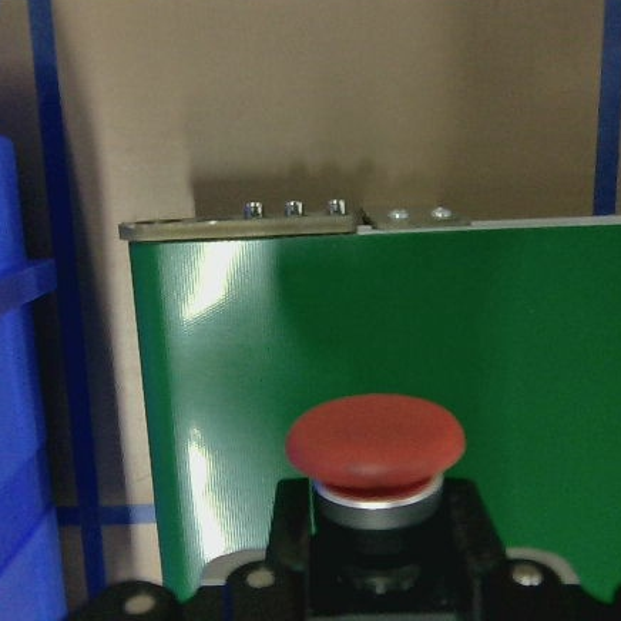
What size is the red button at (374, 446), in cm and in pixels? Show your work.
True span ≈ 3.9 cm
Opposite edges: (286, 446), (465, 446)
Apparent span = 465 - 286 = 179 px
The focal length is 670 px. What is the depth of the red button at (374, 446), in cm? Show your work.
Depth = focal length * true span / apparent span = 670 * 3.9 / 179 = 14.6 cm
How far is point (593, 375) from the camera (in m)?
0.250
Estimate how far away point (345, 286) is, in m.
0.241
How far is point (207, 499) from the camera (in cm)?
25.9
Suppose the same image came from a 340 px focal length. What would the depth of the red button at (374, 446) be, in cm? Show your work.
Depth = focal length * true span / apparent span = 340 * 3.9 / 179 = 7.4 cm
